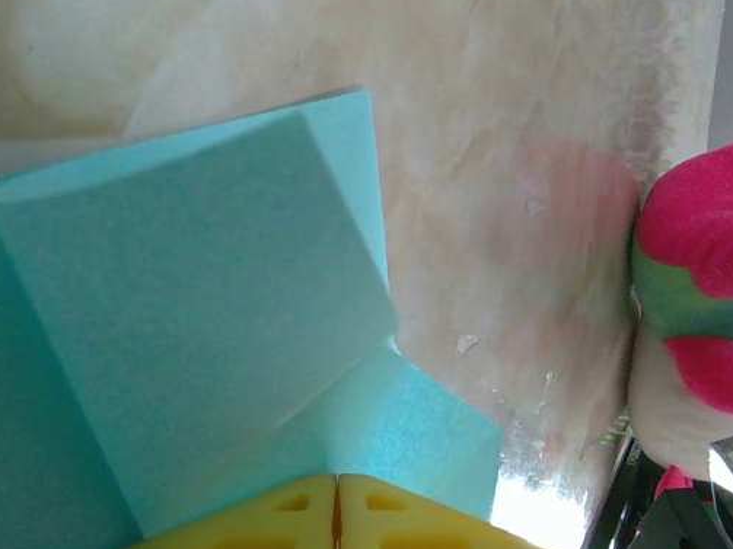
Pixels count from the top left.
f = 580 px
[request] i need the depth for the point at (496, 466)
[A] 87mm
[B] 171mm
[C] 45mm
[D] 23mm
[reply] [B]
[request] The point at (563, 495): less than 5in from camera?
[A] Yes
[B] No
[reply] [B]
